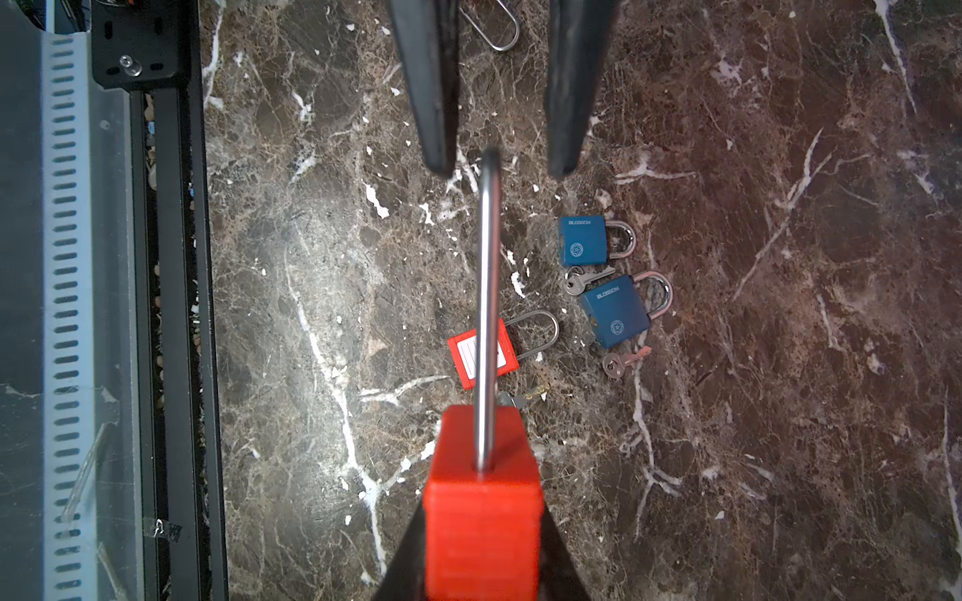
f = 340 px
how far and which way, in camera directions (left/right, up/down, forward/back), is the padlock located at (x=582, y=232) from the key located at (x=616, y=361)?
Answer:
28 millimeters to the left, 97 millimeters up and 2 millimeters back.
Is the padlock over 50 millimeters across? True or false?
Answer:
False.
